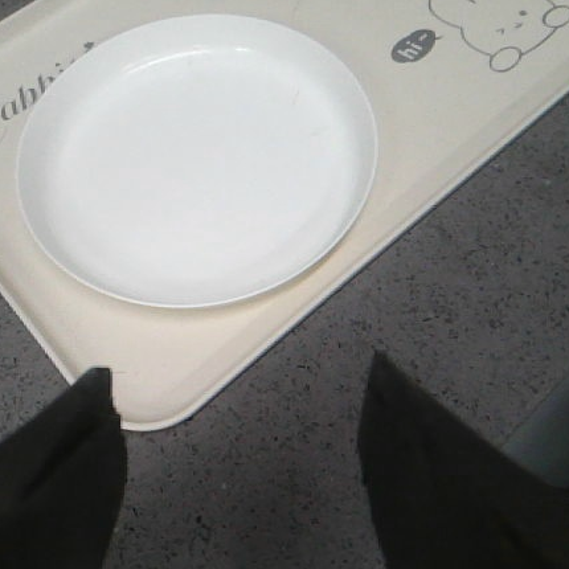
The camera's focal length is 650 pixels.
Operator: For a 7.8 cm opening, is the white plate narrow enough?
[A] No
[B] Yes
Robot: [A]
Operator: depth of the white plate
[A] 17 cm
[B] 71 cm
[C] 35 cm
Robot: [C]
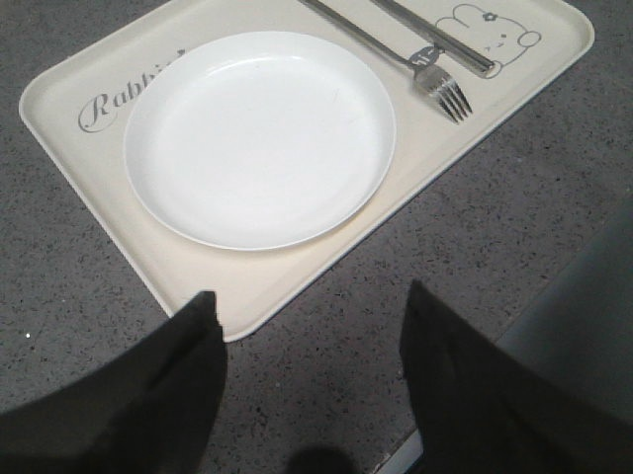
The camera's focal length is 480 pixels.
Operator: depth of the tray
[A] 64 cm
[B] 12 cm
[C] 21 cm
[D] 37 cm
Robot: [D]
